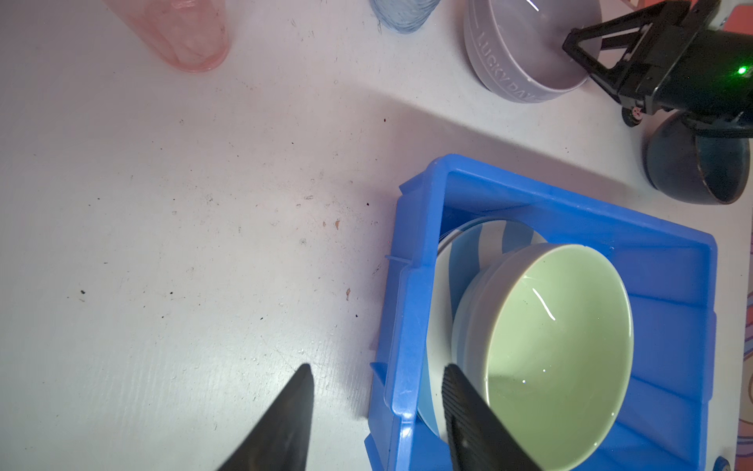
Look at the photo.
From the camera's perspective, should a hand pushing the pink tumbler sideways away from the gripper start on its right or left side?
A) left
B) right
B

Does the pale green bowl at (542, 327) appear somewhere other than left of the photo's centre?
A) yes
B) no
A

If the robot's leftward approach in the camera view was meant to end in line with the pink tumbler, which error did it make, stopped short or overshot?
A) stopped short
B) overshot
A

